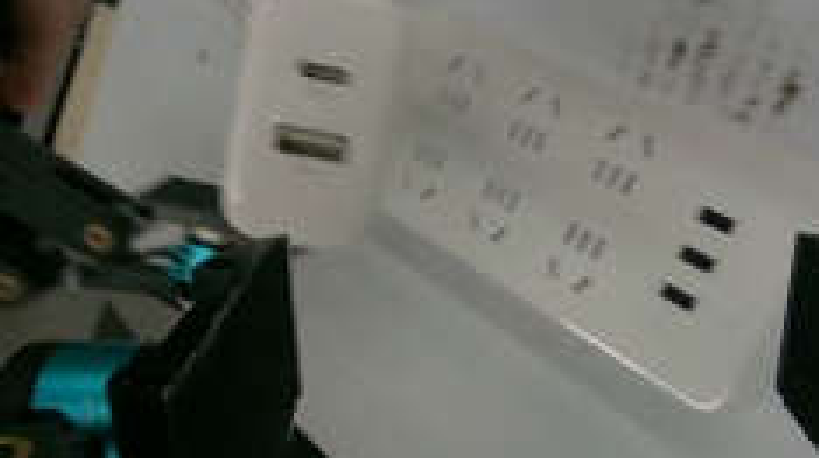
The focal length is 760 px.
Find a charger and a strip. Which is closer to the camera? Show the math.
Charger: pixel (302, 131), depth ≈ 13.5 cm
Strip: pixel (614, 246), depth ≈ 26.7 cm
Depths: 13.5 < 26.7
Closer to the camera: charger
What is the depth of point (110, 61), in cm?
56.4
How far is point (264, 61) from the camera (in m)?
0.13
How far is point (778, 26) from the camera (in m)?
0.27
